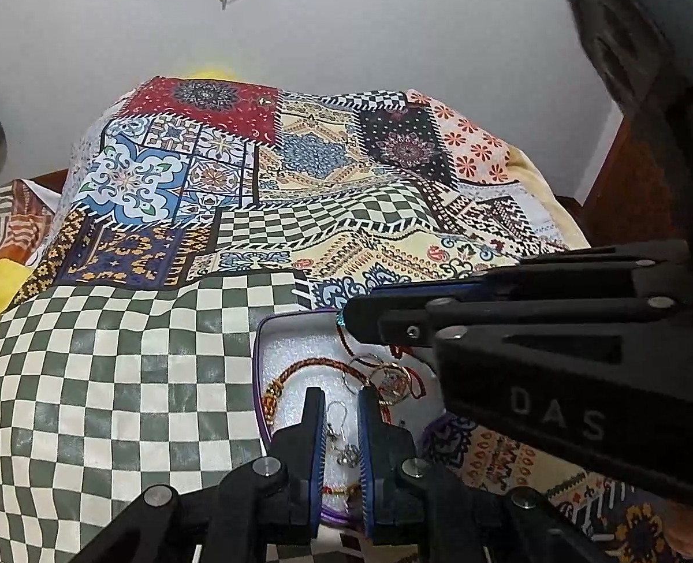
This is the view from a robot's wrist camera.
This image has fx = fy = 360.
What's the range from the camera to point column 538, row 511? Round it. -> It's roughly 6 cm from the lens.
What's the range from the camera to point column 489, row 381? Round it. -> It's roughly 6 cm from the lens.
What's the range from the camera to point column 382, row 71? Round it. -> It's roughly 119 cm from the lens.
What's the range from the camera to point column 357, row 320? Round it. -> It's roughly 13 cm from the lens.
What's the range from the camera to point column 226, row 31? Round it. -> It's roughly 94 cm from the lens.
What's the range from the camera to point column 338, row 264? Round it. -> It's roughly 23 cm from the lens.
